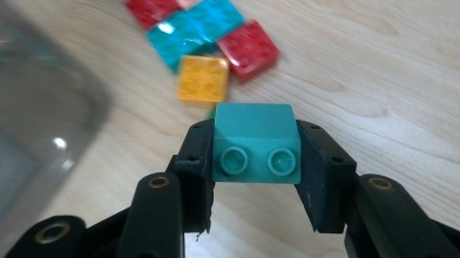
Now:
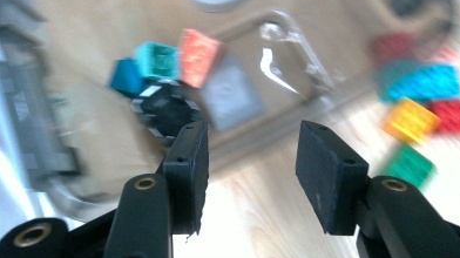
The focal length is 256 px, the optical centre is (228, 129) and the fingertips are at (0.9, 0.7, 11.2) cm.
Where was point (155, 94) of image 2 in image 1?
out of view
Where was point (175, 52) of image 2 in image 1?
out of view
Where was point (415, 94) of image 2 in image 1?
[192, 46]
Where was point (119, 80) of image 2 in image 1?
out of view
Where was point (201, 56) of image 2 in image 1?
out of view
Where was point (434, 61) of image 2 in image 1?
out of view
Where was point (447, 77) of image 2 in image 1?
[216, 8]
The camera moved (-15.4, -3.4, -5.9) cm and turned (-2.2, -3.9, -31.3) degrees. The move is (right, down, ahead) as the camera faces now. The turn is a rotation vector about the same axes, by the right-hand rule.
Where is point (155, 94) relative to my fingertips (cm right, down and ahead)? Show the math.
In image 1: out of view, so can't triangulate
Estimated depth ≈ 21.4 cm
Right of the camera = (x - centre x) · depth / focal length = (155 - 228) · 21.4 / 256 = -6.1 cm
Down from the camera = (y - centre y) · depth / focal length = (94 - 129) · 21.4 / 256 = -2.9 cm
From the fingertips = (right, down, depth) - fingertips = (-6.1, -2.9, 21.4) - (0.9, 0.7, 11.2) = (-7.0, -3.6, 10.2) cm
Between the fingers? no
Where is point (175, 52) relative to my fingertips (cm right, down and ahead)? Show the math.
In image 1: out of view, so can't triangulate
Estimated depth ≈ 24.6 cm
Right of the camera = (x - centre x) · depth / focal length = (175 - 228) · 24.6 / 256 = -5.1 cm
Down from the camera = (y - centre y) · depth / focal length = (52 - 129) · 24.6 / 256 = -7.4 cm
From the fingertips = (right, down, depth) - fingertips = (-5.1, -7.4, 24.6) - (0.9, 0.7, 11.2) = (-6.0, -8.1, 13.4) cm
Between the fingers? no
